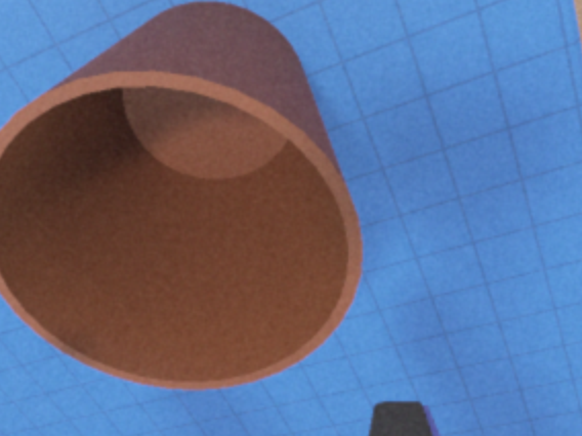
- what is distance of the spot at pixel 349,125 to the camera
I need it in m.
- Around 0.223 m
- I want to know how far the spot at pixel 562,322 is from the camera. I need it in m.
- Around 0.267 m
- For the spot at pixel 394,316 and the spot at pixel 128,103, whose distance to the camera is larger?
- The spot at pixel 394,316
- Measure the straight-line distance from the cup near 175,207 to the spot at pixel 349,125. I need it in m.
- Around 0.061 m
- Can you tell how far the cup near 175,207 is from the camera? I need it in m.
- Around 0.218 m
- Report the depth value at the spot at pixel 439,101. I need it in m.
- Around 0.218 m
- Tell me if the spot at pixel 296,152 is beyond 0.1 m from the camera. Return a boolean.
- True
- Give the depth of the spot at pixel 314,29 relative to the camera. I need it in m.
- Around 0.206 m
